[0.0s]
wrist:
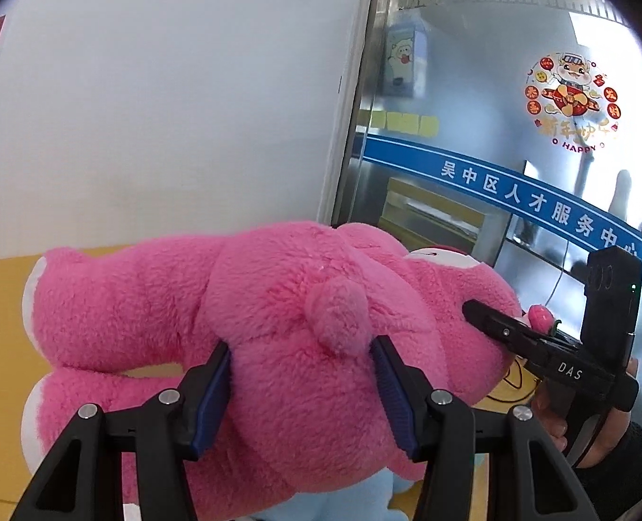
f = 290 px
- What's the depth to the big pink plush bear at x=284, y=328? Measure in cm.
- Around 10.6 centimetres
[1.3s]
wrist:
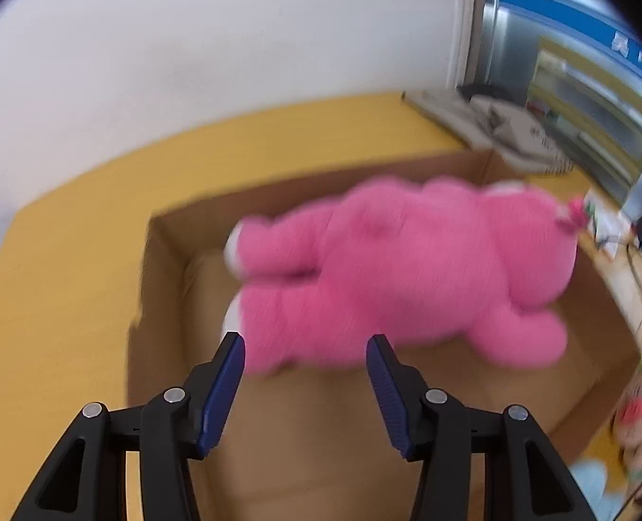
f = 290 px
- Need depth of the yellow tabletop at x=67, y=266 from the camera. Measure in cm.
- Around 33.6 centimetres
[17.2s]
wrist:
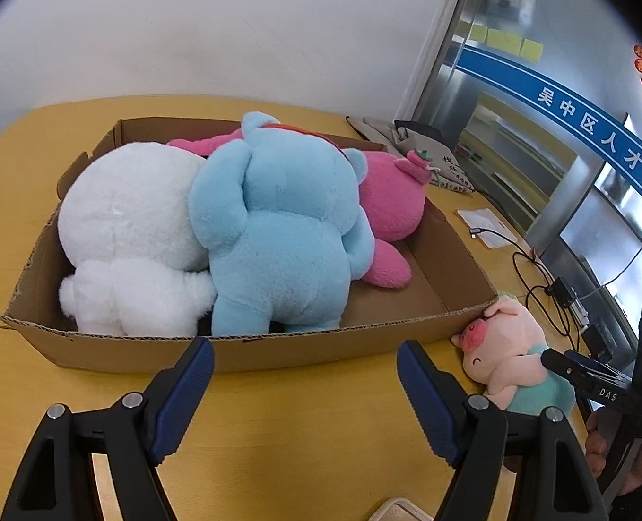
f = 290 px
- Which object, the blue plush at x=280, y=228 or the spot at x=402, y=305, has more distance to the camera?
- The spot at x=402, y=305
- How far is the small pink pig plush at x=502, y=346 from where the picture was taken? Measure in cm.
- Around 24.5 centimetres
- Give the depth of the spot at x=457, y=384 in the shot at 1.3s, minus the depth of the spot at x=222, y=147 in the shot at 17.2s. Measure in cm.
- 3.0 centimetres
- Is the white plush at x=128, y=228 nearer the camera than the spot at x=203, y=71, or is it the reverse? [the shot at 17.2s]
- The white plush at x=128, y=228
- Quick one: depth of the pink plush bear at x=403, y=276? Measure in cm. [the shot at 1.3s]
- Around 19.0 centimetres
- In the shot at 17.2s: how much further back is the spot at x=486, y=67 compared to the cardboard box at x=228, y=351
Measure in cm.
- Around 52.8 centimetres
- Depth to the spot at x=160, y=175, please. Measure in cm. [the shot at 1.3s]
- Around 47.0 centimetres
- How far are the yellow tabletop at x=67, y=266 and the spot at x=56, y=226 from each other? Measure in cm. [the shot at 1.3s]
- Around 16.1 centimetres
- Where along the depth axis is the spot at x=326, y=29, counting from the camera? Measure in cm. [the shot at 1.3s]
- Around 51.9 centimetres
